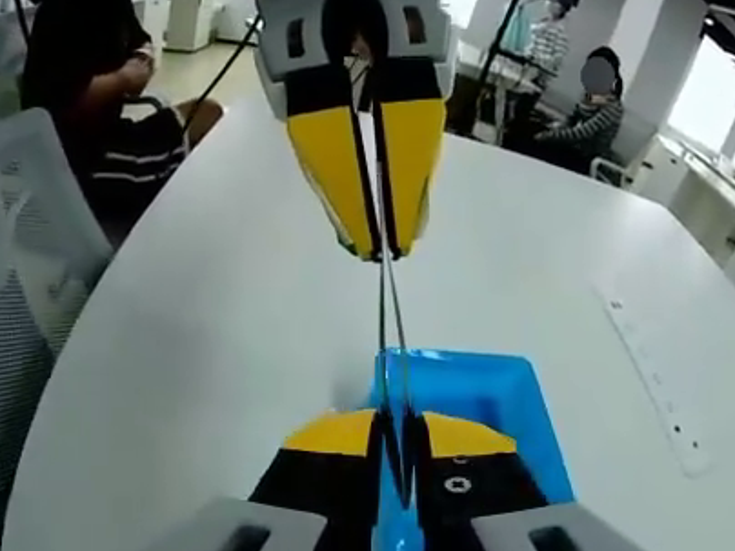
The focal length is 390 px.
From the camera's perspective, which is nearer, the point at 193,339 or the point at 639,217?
the point at 193,339

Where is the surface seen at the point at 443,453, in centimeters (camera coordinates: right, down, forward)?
(1.8, 4.5, 8.8)

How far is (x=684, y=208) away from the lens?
2.270 metres

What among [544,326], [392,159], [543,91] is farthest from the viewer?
[543,91]

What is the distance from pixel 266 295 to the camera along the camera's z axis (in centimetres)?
33.4

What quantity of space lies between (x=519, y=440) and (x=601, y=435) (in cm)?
11.0

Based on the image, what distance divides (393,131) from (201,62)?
3877mm

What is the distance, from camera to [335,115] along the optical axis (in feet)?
0.366

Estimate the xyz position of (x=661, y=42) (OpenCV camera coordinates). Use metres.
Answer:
(3.055, -2.396, 2.580)

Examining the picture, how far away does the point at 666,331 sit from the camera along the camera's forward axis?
42.8 cm

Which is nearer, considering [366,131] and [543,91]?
[366,131]

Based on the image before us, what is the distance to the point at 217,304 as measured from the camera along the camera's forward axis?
1.024 ft

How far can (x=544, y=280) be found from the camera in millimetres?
453

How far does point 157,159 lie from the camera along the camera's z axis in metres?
0.769

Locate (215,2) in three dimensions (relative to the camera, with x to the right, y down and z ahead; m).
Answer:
(-1.779, -2.945, 3.229)

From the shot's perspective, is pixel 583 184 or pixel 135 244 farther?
pixel 583 184

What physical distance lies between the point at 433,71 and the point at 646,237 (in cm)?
79.4

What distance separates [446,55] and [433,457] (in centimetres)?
13.0

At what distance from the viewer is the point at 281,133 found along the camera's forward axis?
22.90 inches

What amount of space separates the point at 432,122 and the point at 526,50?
1937 mm

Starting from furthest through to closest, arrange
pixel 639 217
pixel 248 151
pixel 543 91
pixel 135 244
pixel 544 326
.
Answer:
pixel 543 91
pixel 639 217
pixel 248 151
pixel 544 326
pixel 135 244

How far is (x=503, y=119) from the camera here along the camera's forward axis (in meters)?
2.157

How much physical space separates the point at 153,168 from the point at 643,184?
3.559 meters
